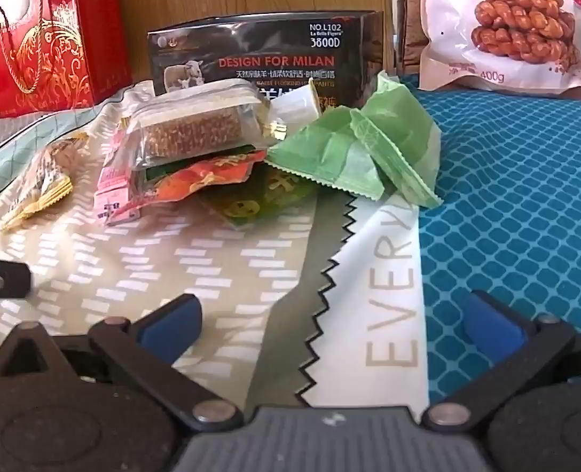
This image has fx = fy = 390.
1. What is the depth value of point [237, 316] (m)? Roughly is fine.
Estimated at 0.16 metres.
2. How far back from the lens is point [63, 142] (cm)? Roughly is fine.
That's 25 centimetres.
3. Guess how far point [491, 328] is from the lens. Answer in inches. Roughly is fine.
Roughly 4 inches.
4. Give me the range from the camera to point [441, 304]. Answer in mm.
Somewhere near 149 millimetres.
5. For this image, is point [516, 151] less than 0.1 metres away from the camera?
nope
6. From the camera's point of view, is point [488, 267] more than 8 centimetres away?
yep
